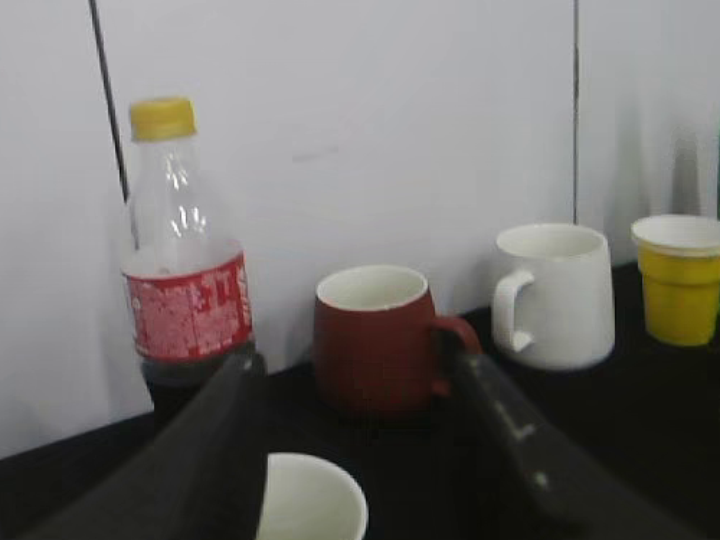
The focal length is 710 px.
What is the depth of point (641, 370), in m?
0.51
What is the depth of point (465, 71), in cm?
57.9
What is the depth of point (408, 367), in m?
0.46
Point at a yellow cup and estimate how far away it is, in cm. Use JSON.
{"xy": [684, 275], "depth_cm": 52.3}
